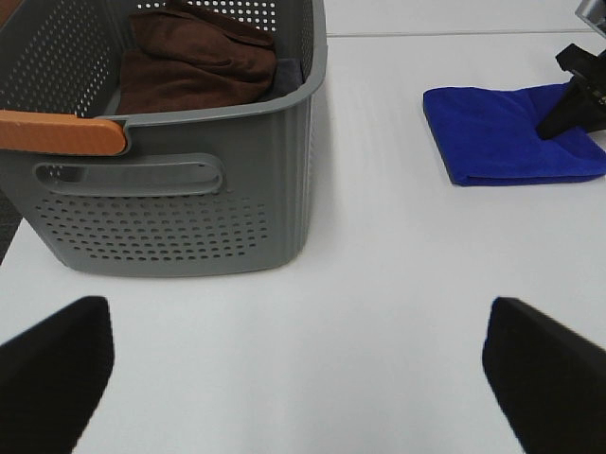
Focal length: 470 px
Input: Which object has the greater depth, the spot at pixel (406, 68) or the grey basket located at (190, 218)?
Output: the spot at pixel (406, 68)
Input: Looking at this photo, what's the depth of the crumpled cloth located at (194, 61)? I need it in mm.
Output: Around 493 mm.
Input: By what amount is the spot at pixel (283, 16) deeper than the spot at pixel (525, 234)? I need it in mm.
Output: The gap is 112 mm.
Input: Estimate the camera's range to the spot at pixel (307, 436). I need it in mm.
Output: Close to 315 mm.
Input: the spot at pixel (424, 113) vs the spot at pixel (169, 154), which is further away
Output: The spot at pixel (424, 113) lies farther out.
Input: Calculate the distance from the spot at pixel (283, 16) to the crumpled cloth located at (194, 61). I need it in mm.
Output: Close to 115 mm.
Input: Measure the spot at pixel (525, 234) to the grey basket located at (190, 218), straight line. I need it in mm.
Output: Close to 289 mm.
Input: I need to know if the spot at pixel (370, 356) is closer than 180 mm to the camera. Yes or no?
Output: No
